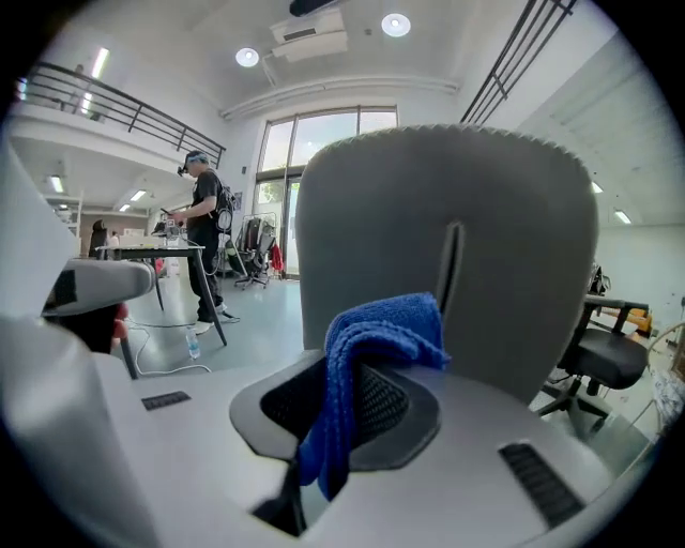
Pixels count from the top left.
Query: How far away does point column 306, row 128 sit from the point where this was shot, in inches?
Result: Its depth is about 135.4 inches.
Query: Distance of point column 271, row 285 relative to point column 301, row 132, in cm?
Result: I get 407.9 centimeters.
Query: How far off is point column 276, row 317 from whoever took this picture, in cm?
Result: It's about 175.1 centimeters away.
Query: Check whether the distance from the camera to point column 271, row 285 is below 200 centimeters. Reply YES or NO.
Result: NO
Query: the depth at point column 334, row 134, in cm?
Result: Roughly 333.0 centimeters.
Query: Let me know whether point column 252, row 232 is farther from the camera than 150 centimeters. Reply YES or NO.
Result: YES
